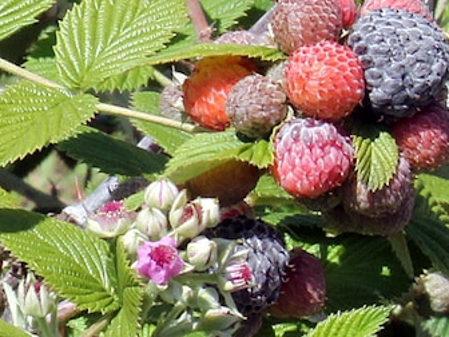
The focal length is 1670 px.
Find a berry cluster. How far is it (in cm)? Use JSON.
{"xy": [333, 100], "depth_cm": 26.7}
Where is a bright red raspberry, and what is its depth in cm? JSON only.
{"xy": [325, 80], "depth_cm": 26.6}
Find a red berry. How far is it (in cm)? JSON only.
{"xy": [310, 12], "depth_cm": 27.6}
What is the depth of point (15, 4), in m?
0.314
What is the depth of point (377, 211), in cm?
27.5
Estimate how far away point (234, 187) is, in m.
0.289
